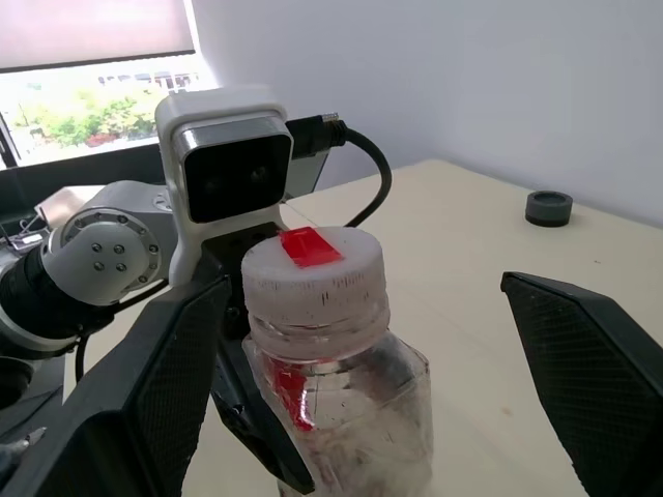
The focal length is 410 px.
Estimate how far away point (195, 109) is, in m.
0.144
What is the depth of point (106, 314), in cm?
27.0
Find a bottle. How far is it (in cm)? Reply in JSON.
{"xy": [333, 280], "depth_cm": 10.1}
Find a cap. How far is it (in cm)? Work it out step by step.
Position in the image: (288, 290)
Edges: (244, 284), (383, 268)
Apparent span = sqrt((383 - 244)^2 + (284 - 268)^2) = 140 px
True span: about 3.7 cm
Distance = focal length * true span / apparent span = 410 * 3.7 / 140 = 10.8 cm
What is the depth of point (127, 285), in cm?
25.6
